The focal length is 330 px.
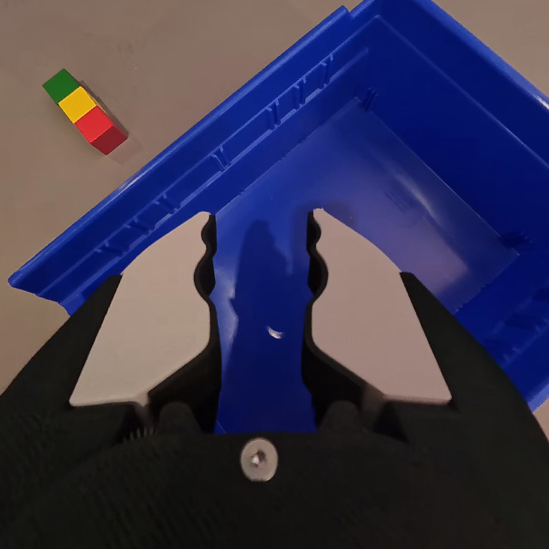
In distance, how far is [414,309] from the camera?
8.6cm

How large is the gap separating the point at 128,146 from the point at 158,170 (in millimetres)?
137

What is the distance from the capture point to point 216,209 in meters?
0.262

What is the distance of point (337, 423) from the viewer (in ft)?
0.205

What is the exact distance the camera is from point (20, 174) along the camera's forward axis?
0.283 metres

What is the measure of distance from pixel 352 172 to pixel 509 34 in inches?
7.34

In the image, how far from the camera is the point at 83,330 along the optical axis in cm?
7.8

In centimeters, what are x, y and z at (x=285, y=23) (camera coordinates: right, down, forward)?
(1.0, -23.6, 27.4)

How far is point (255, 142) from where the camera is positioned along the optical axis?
0.714 ft

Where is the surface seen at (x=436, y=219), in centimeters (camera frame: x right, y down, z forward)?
(12.9, -4.7, 26.2)

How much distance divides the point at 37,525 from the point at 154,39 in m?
0.359

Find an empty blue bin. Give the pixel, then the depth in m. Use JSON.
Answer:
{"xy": [422, 80], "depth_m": 0.203}

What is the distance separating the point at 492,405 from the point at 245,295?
21.1cm

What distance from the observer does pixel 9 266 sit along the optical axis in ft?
0.922

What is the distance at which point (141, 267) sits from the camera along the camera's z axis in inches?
3.80
